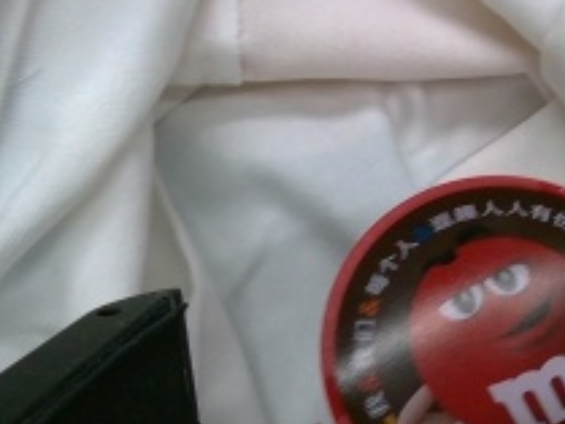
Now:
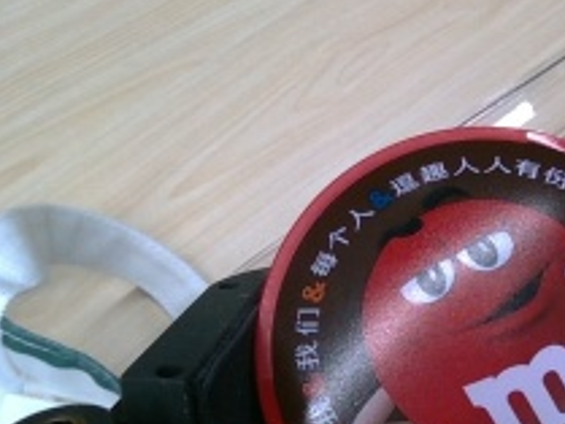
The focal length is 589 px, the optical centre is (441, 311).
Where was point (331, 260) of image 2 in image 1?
moved
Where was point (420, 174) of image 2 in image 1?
moved
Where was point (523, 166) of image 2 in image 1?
moved
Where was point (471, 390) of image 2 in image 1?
moved
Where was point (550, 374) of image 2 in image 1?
moved
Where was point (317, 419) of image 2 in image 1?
moved
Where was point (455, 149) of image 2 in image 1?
moved
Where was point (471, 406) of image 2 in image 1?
moved
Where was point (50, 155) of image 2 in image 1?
out of view
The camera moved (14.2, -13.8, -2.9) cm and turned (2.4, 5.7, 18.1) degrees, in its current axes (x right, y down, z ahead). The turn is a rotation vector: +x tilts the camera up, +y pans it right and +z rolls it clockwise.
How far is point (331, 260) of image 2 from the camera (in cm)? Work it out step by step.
In image 1: it moved, so can't triangulate
Depth ≈ 7.2 cm
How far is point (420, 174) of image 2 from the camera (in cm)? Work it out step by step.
In image 1: it moved, so can't triangulate
Depth ≈ 7.3 cm
